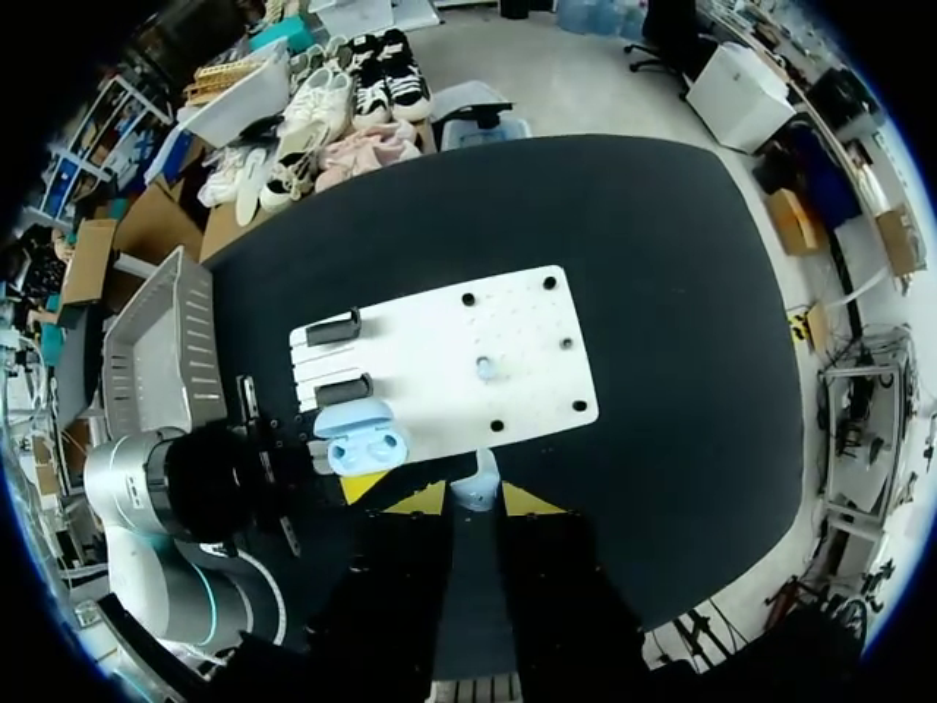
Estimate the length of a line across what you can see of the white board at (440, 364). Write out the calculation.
True size ≈ 15.7 cm
Endpoints: (424, 293), (460, 453)
Size in the image = √((460 - 424)² + (453 - 293)²) = 164 px
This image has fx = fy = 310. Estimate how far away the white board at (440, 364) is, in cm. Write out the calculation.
Distance from the camera = focal length × true size / size in the image = 310 × 15.7 / 164 = 29.7 cm
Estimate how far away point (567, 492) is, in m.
0.286
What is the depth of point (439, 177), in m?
0.310
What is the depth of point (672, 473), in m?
0.282
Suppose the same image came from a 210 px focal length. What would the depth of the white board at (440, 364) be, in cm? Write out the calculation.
Distance from the camera = focal length × true size / size in the image = 210 × 15.7 / 164 = 20.1 cm
